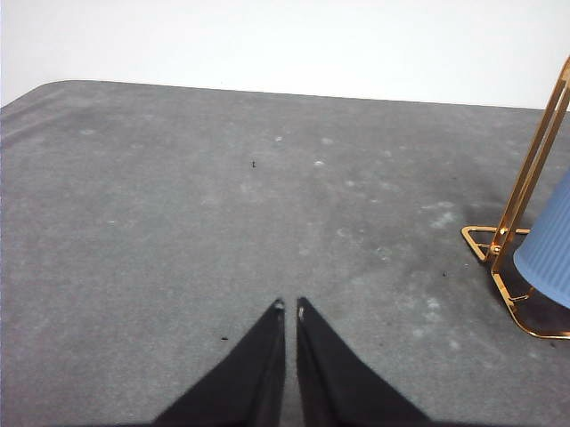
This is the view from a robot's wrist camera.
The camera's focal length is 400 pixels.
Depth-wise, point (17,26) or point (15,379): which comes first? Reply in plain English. Point (15,379) is closer to the camera.
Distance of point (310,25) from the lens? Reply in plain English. I'd estimate 657 mm.
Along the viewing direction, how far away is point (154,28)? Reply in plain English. About 656 mm.
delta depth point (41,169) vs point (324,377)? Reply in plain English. 346 mm more distance.
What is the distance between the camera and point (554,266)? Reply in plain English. It's about 243 mm away.
